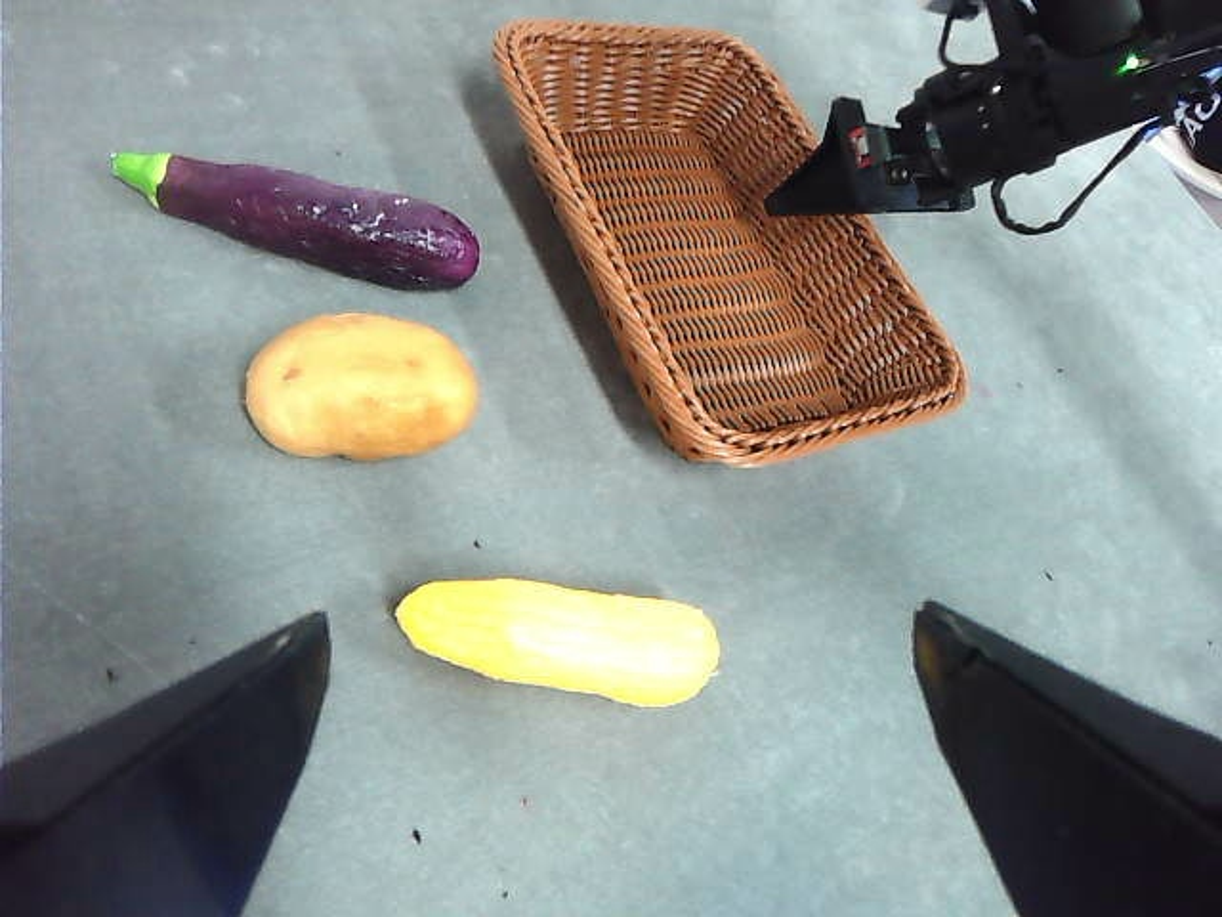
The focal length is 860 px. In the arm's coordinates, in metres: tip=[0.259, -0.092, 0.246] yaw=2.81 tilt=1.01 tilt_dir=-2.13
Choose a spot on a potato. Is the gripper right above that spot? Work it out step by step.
Potato: pixel (358, 386)
Going straight down, the gripper lands at: (406, 884)
Offset right in the image ≈ -0.051 m
Offset up in the image ≈ 0.171 m
Image right, in the arm's axes = (cos(yaw), sin(yaw)) = (cos(2.81), sin(2.81)) = (-0.946, 0.326)
Image up, in the arm's axes = (-sin(yaw), cos(yaw)) = (-0.326, -0.946)
Move = offset right × image right + offset up × image up = -0.051 × (-0.946, 0.326) + 0.171 × (-0.326, -0.946) = (-0.008, -0.178) m
New position = tip + move = (0.259, -0.092) + (-0.008, -0.178) = (0.251, -0.270) m
Distance to move = √((-0.008)² + (-0.178)²) = 0.178 m
Lined up (within 0.02 m)? 0.178 ≥ 0.02, so no
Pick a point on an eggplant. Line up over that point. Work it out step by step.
Eggplant: pixel (379, 237)
Going straight down, the gripper lands at: (406, 884)
Offset right in the image ≈ -0.057 m
Offset up in the image ≈ 0.273 m
Image right, in the arm's axes = (cos(yaw), sin(yaw)) = (cos(2.81), sin(2.81)) = (-0.946, 0.326)
Image up, in the arm's axes = (-sin(yaw), cos(yaw)) = (-0.326, -0.946)
Move = offset right × image right + offset up × image up = -0.057 × (-0.946, 0.326) + 0.273 × (-0.326, -0.946) = (-0.035, -0.277) m
New position = tip + move = (0.259, -0.092) + (-0.035, -0.277) = (0.224, -0.369) m
Distance to move = √((-0.035)² + (-0.277)²) = 0.279 m
Lined up already (within 0.02 m)? 0.279 ≥ 0.02, so no
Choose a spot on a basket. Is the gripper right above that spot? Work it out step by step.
Basket: pixel (778, 339)
Going straight down, the gripper lands at: (406, 884)
Offset right in the image ≈ 0.177 m
Offset up in the image ≈ 0.305 m
Image right, in the arm's axes = (cos(yaw), sin(yaw)) = (cos(2.81), sin(2.81)) = (-0.946, 0.326)
Image up, in the arm's axes = (-sin(yaw), cos(yaw)) = (-0.326, -0.946)
Move = offset right × image right + offset up × image up = 0.177 × (-0.946, 0.326) + 0.305 × (-0.326, -0.946) = (-0.267, -0.231) m
New position = tip + move = (0.259, -0.092) + (-0.267, -0.231) = (-0.008, -0.323) m
Distance to move = √((-0.267)² + (-0.231)²) = 0.353 m
Lined up (within 0.02 m)? 0.353 ≥ 0.02, so no
